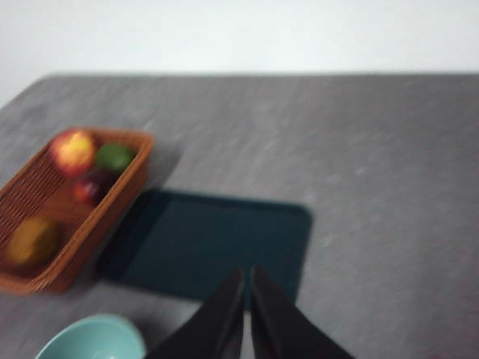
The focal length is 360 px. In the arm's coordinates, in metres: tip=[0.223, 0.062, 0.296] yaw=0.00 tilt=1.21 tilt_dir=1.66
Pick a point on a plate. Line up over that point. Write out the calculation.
Plate: at (216, 242)
Spot straight below the gripper: below the picture
Offset right in the picture ≈ -0.098 m
Offset up in the picture ≈ 0.239 m
Picture right, in the arm's axes = (cos(yaw), sin(yaw)) = (cos(0.00), sin(0.00)) = (1.000, 0.000)
Picture up, in the arm's axes = (-sin(yaw), cos(yaw)) = (0.000, 1.000)
Move = offset right · picture right + offset up · picture up = -0.098 · (1.000, 0.000) + 0.239 · (0.000, 1.000) = (-0.098, 0.239) m
Target = tip + move = (0.223, 0.062) + (-0.098, 0.239) = (0.125, 0.301) m
Length of the move = √((-0.098)² + 0.239²) = 0.258 m
Lined up before the move (within 0.02 m)? 0.258 ≥ 0.02, so no
